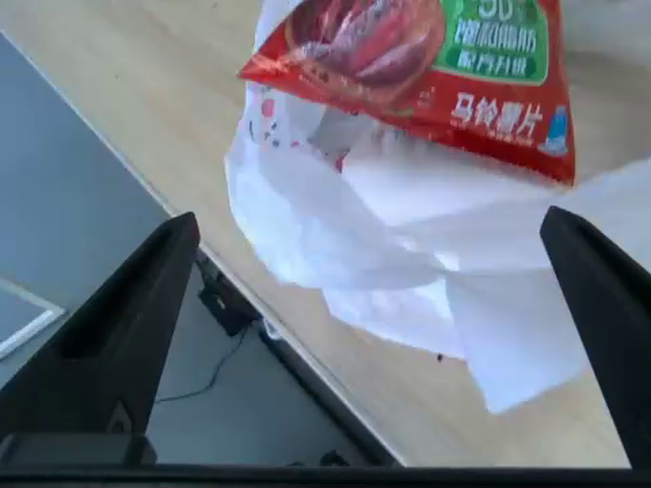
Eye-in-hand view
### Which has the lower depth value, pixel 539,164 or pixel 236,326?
pixel 539,164

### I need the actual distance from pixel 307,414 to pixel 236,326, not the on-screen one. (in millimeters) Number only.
336

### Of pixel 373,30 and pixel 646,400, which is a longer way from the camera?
pixel 373,30

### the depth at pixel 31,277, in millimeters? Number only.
1635

